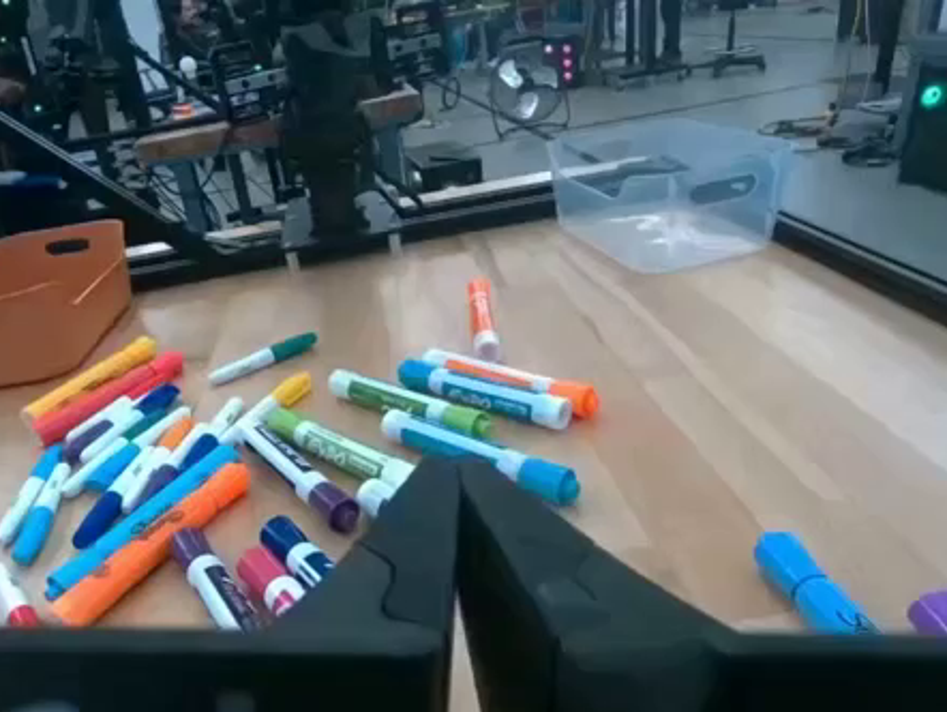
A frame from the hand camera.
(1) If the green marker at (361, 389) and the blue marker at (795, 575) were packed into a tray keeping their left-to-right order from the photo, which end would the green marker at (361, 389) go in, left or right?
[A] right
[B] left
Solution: B
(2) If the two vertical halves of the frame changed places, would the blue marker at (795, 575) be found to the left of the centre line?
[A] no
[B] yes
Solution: B
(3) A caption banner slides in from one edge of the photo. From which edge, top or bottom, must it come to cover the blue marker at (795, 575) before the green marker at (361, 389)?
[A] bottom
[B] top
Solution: A
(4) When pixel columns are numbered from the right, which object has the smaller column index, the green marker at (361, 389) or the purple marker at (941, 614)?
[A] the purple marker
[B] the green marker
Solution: A
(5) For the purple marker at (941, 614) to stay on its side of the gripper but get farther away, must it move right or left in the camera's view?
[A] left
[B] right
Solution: B
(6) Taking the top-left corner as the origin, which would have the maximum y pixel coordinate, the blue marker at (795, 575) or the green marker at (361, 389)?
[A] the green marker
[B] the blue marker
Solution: B
